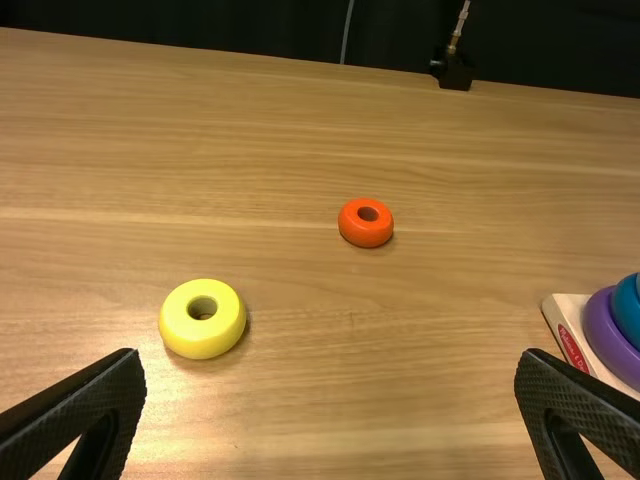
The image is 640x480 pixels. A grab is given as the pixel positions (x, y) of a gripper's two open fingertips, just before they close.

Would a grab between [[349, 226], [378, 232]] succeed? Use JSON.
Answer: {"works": false, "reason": "too_narrow"}

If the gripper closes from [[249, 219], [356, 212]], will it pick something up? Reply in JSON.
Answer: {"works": false, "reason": "finger_hits_object"}

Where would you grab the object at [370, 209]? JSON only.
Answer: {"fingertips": [[325, 218], [403, 240]]}

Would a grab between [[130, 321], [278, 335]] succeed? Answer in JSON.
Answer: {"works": true}

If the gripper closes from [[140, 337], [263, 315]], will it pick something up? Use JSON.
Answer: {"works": true}

